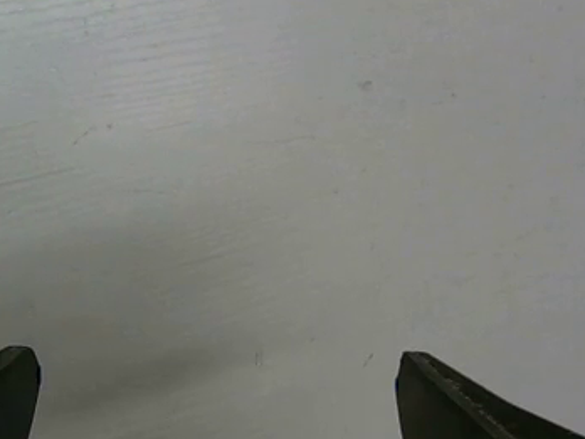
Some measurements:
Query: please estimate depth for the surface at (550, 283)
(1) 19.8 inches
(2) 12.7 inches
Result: 2
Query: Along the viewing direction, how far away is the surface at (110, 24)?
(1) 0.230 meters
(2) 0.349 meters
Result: 1
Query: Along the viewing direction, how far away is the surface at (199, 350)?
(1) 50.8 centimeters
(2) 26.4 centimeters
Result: 2
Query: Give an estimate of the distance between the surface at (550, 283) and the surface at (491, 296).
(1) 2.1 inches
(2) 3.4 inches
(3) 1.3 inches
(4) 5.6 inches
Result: 3
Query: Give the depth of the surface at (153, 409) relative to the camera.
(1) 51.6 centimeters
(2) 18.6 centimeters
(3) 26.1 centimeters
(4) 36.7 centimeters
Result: 3
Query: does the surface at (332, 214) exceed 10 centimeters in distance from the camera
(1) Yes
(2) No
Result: 1
